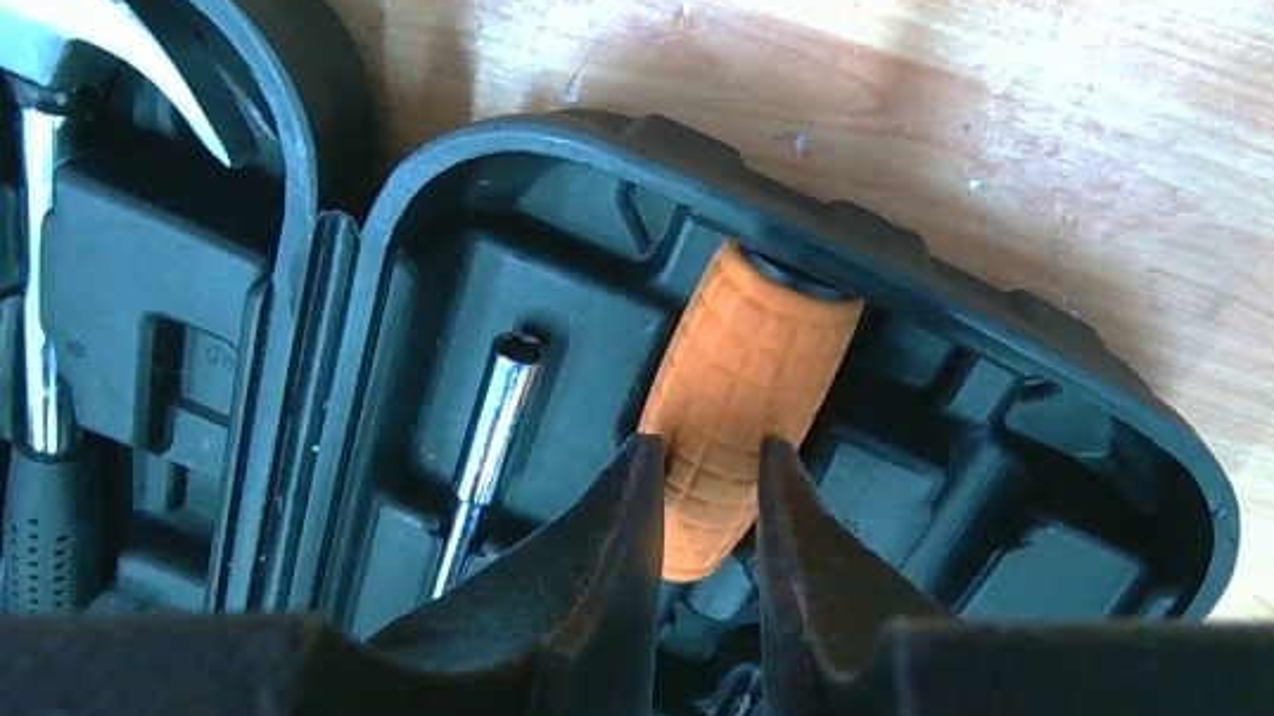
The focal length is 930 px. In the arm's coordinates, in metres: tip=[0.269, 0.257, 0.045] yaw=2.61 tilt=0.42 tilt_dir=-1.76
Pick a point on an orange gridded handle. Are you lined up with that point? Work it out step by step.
Orange gridded handle: at (750, 361)
Where the gripper would land: (712, 463)
Offset right in the picture ≈ 0.006 m
Offset up in the picture ≈ 0.017 m
Picture right, in the arm's axes = (cos(yaw), sin(yaw)) = (cos(2.61), sin(2.61)) = (-0.862, 0.507)
Picture up, in the arm's axes = (-sin(yaw), cos(yaw)) = (-0.507, -0.862)
Move = offset right × picture right + offset up × picture up = 0.006 × (-0.862, 0.507) + 0.017 × (-0.507, -0.862) = (-0.014, -0.012) m
Target = tip + move = (0.269, 0.257) + (-0.014, -0.012) = (0.255, 0.245) m
Length of the move = √((-0.014)² + (-0.012)²) = 0.018 m
Lined up (within 0.02 m)? 0.018 < 0.02, so yes
